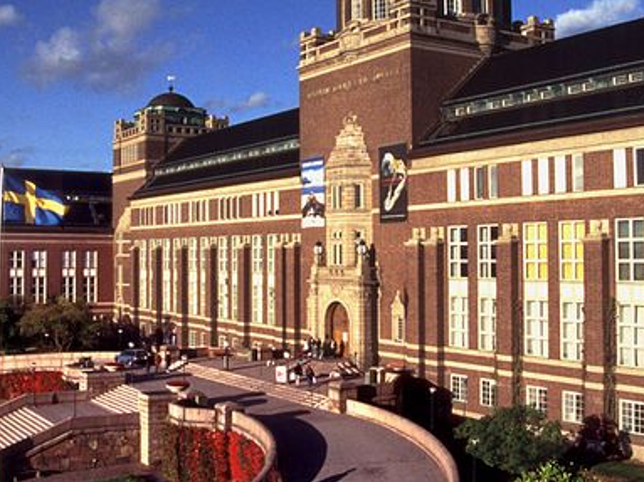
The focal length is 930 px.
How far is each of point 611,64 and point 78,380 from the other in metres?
36.1

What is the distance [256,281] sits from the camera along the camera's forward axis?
224 ft

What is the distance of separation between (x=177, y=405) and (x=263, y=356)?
65.0 ft

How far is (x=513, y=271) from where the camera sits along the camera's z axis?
145ft

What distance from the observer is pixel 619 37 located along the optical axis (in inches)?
1821

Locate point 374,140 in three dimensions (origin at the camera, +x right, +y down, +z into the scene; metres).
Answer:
(3.03, -5.88, 54.06)

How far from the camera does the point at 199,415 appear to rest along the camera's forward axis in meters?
40.5

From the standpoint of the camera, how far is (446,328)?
48.6 m

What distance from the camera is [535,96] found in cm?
4685

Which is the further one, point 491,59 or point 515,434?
point 491,59

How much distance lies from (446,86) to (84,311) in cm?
3680

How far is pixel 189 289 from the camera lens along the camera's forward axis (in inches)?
3109

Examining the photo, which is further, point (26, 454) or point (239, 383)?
point (239, 383)

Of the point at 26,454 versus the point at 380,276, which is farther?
the point at 380,276

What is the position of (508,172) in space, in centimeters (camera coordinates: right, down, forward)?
(896, -332, 4471)

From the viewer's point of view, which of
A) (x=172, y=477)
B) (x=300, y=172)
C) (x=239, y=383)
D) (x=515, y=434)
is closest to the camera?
(x=515, y=434)

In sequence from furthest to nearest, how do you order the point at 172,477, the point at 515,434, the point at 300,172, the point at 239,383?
the point at 300,172 → the point at 239,383 → the point at 172,477 → the point at 515,434

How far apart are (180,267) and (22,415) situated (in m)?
31.0

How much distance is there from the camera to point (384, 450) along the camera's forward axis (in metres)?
34.7

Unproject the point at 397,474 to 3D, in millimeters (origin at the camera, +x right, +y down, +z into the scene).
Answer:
(2537, 7841, 31471)

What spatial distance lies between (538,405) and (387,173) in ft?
52.7

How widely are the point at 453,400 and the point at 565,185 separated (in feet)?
43.0

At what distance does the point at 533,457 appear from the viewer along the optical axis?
33.4 m
